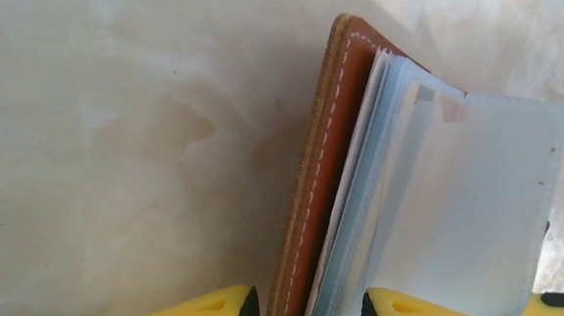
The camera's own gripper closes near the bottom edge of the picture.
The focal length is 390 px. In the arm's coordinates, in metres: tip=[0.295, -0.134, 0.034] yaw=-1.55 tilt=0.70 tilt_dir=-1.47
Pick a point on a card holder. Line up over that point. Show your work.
Card holder: pixel (316, 199)
Spot straight below the gripper: (310, 305)
Error right in the picture ≈ 0.001 m
Error up in the picture ≈ 0.029 m
Picture right, in the arm's axes = (cos(yaw), sin(yaw)) = (cos(-1.55), sin(-1.55)) = (0.021, -1.000)
Picture up, in the arm's axes = (-sin(yaw), cos(yaw)) = (1.000, 0.021)
Move = error right * picture right + error up * picture up = 0.001 * (0.021, -1.000) + 0.029 * (1.000, 0.021) = (0.029, 0.000) m
Target = tip + move = (0.295, -0.134) + (0.029, 0.000) = (0.324, -0.134) m
Distance to move = sqrt(0.029^2 + 0.000^2) = 0.029 m
Lined up to begin with (within 0.02 m)? 0.029 >= 0.02, so no
